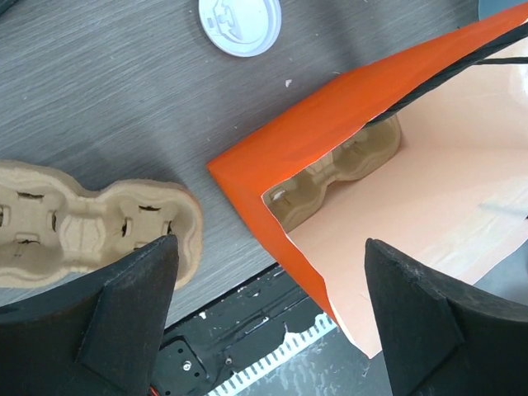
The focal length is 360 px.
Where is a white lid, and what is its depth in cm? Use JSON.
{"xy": [241, 22], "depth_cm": 39.1}
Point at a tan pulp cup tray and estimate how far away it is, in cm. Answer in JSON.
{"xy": [27, 228], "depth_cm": 33.9}
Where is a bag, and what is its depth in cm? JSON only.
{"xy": [511, 138], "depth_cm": 28.5}
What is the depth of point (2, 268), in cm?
30.8
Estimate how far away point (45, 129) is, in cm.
35.9
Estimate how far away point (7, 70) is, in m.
0.341
